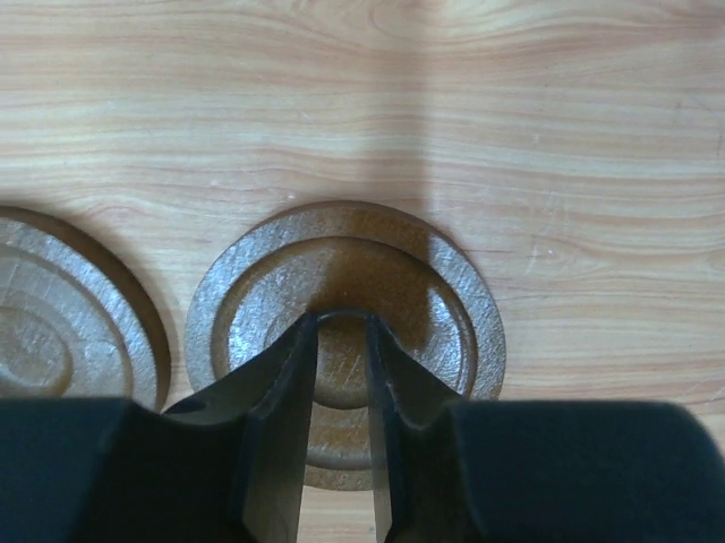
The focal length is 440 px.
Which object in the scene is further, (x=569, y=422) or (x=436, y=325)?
(x=436, y=325)

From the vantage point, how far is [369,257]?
142 mm

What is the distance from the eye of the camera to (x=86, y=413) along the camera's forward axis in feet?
0.109

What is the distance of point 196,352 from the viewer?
0.513 feet

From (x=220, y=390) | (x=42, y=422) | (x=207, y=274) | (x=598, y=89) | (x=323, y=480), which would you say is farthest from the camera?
(x=323, y=480)

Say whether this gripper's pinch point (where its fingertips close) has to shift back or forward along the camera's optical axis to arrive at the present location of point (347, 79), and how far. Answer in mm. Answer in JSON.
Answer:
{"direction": "back", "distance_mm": 19}

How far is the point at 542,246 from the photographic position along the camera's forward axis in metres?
0.144

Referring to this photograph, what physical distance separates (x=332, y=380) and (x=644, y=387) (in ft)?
0.371

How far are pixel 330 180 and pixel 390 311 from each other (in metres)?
0.047

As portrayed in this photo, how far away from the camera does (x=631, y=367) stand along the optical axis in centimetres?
15.6

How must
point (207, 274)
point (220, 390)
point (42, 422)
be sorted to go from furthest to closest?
point (207, 274), point (220, 390), point (42, 422)

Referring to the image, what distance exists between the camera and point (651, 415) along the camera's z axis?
0.108 ft

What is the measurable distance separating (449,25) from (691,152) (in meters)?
0.082

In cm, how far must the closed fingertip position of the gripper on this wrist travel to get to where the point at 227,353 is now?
4.2

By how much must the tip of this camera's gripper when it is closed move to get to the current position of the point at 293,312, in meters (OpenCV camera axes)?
(-0.016, -0.005, 0.000)

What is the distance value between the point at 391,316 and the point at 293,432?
0.053 metres

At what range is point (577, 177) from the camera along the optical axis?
13.6 centimetres

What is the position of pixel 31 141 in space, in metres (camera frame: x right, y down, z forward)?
(-0.107, -0.041, 0.142)

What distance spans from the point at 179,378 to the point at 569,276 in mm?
146

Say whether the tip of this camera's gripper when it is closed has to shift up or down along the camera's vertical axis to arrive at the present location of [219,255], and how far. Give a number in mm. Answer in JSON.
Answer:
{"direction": "up", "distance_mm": 24}

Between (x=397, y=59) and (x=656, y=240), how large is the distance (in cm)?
10.0

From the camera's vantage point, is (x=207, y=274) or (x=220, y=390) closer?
(x=220, y=390)

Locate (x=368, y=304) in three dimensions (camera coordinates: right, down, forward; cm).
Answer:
(0.3, 1.2, 14.7)

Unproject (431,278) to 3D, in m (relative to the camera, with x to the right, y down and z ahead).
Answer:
(0.023, 0.003, 0.143)

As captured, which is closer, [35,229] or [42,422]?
[42,422]

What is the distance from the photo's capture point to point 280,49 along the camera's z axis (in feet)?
0.421

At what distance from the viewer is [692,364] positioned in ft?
0.507
